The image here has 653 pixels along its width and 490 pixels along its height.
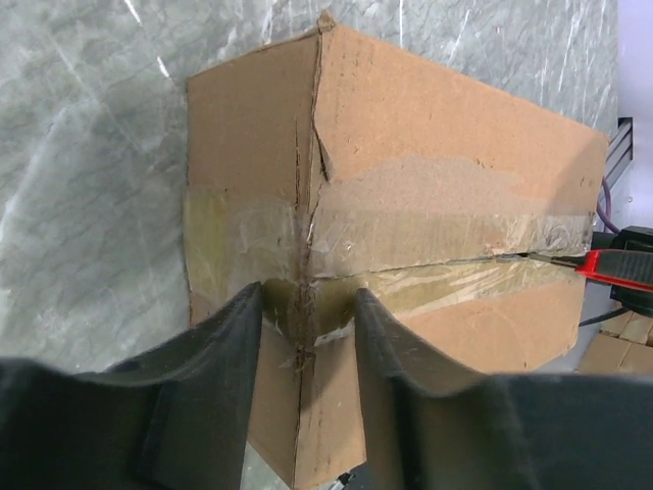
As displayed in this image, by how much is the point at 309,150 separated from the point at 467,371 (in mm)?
78

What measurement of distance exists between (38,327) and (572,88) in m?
0.56

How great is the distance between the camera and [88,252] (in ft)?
0.59

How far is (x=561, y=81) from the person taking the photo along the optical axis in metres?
0.45

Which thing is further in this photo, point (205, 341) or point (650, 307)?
point (650, 307)

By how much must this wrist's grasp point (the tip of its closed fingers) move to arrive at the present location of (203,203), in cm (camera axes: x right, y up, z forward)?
(-5.0, 3.8, 3.3)

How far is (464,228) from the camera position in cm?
18.4

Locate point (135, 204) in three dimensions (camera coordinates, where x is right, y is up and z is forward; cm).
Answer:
(-9.0, 2.0, 18.8)

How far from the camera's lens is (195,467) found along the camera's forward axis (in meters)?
0.07

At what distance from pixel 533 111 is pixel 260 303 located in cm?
17.2

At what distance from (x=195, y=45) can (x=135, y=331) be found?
0.14 m

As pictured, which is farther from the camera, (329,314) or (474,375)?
(329,314)

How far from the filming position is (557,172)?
0.770 ft

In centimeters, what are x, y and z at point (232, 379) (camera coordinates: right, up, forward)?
(-2.2, -3.2, 9.6)

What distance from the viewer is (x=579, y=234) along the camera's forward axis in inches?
10.60

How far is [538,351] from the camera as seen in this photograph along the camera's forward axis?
10.57 inches

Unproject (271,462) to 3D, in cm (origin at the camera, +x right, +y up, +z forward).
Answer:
(-2.0, -8.2, 15.1)

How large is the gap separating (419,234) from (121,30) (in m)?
0.16

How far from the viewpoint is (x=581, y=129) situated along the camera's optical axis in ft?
0.81

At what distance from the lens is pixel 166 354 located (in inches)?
3.26

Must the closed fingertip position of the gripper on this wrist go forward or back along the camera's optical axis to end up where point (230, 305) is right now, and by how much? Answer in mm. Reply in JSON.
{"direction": "back", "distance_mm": 32}

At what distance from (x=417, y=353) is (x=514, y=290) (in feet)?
0.55

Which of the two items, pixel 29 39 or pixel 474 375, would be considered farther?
pixel 29 39

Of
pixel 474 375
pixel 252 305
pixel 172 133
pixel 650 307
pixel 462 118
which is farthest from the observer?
pixel 650 307

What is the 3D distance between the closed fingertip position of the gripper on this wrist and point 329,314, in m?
0.01

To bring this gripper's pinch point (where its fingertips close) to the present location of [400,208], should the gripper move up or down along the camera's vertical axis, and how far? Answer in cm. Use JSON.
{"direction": "up", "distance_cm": 3.2}

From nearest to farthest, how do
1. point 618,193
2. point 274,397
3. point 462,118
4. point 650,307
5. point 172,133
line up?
point 274,397, point 462,118, point 172,133, point 650,307, point 618,193
